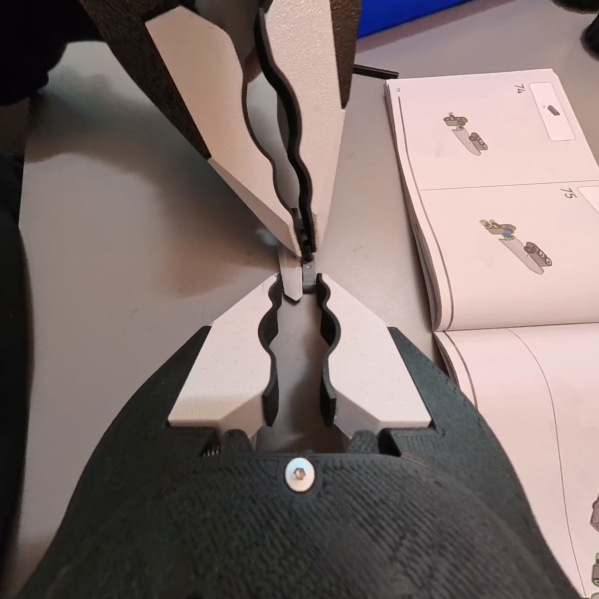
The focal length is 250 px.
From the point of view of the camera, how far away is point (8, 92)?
0.188m

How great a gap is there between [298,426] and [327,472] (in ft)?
0.296

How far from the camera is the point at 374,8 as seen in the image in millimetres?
195

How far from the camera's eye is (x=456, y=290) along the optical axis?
134mm

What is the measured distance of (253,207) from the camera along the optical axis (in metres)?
0.121

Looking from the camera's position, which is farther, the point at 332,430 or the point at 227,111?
the point at 332,430

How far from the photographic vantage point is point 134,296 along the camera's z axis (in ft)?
0.519

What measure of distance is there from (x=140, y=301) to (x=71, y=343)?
4.6cm

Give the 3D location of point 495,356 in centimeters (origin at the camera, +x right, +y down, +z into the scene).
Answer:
(9.9, 2.9, 12.7)

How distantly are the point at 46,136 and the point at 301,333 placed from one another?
0.254 metres

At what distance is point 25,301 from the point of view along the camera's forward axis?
0.160 metres

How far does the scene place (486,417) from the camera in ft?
0.390

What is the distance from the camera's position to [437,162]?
17.2 centimetres

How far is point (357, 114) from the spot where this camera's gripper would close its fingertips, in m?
0.140

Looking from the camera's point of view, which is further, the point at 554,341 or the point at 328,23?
the point at 554,341

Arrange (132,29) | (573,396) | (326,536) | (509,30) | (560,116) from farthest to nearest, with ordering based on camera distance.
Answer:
(509,30) > (560,116) > (573,396) > (132,29) > (326,536)

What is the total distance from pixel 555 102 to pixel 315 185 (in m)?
0.210

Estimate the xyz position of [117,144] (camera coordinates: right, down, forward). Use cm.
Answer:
(-13.9, -11.9, 19.2)

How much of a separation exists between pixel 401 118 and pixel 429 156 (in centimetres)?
3.7

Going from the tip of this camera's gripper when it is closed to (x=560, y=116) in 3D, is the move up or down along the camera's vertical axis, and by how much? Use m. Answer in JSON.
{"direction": "up", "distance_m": 0.115}

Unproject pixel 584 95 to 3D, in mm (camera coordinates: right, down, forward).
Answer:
(209, -150, 185)

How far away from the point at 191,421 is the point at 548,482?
16.1 centimetres

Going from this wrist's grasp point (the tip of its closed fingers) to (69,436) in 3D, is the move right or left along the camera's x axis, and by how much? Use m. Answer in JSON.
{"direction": "left", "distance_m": 0.126}

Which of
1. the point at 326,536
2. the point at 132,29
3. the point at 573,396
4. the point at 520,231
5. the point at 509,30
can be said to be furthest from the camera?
the point at 509,30

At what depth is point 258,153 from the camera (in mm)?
106

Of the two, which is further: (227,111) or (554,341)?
(554,341)

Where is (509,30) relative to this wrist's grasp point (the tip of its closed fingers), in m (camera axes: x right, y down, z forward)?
(0.173, -0.207, 0.054)
